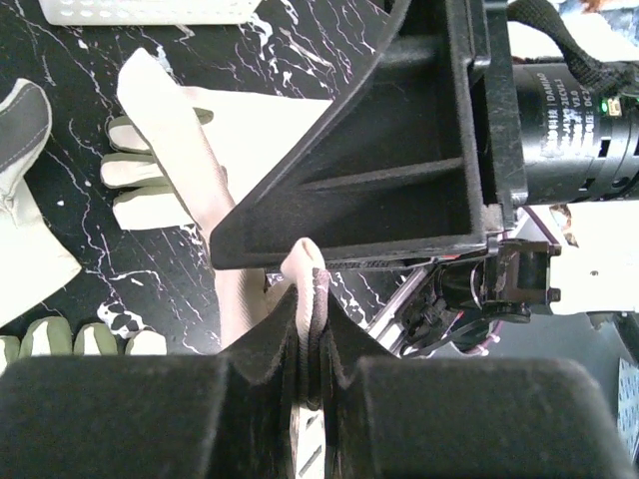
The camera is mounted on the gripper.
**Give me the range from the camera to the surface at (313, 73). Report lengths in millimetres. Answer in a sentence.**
The surface at (313, 73) sits about 470 mm away.

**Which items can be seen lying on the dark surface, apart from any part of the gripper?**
Pale work gloves and a white perforated container

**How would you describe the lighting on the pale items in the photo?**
The lighting is bright, and some of the pale areas appear washed out.

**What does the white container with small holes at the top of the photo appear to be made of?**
Plastic

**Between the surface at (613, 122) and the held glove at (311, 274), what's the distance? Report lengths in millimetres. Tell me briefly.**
Close to 120 mm.

